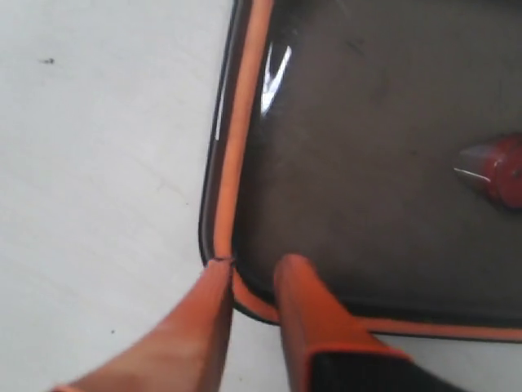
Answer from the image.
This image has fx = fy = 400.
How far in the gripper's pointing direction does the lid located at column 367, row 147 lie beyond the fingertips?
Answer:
56 millimeters.
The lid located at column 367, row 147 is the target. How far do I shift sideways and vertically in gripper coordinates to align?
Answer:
Right: 45 millimeters, up: 27 millimeters.
